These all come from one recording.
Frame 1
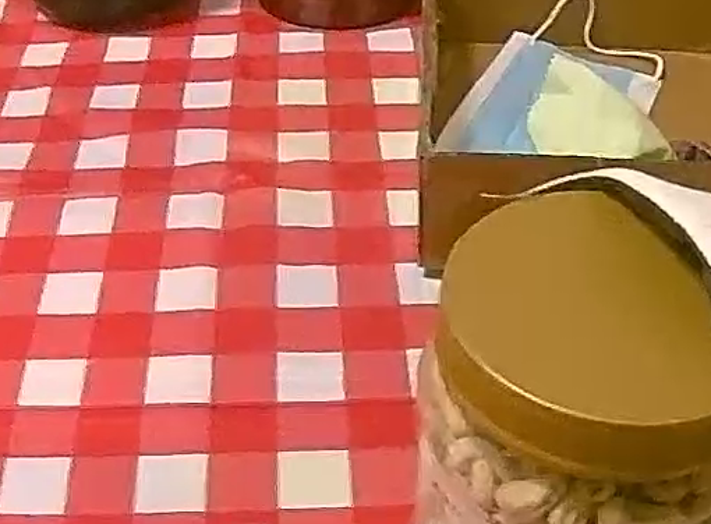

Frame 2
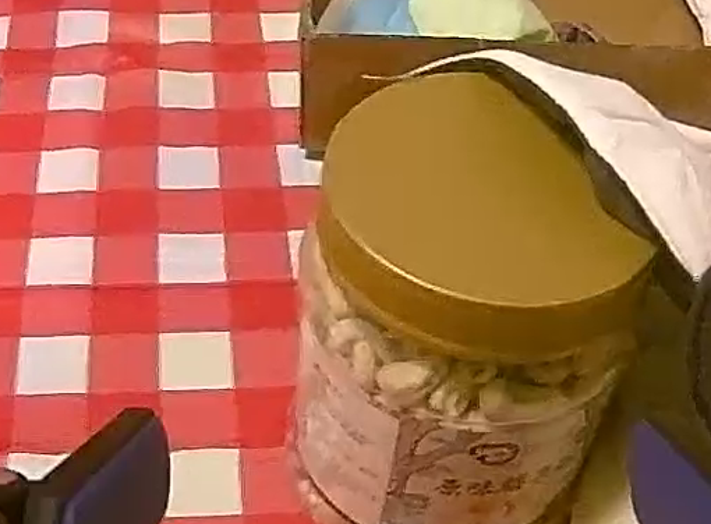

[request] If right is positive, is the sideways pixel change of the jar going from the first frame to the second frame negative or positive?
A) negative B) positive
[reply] A)
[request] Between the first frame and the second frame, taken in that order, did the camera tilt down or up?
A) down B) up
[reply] A)
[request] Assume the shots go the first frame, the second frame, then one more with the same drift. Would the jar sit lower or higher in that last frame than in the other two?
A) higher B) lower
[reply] A)
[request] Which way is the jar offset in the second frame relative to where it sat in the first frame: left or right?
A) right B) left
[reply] B)
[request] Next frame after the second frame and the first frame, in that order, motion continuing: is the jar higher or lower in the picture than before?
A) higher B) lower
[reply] B)
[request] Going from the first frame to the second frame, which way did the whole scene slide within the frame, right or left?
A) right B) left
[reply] B)
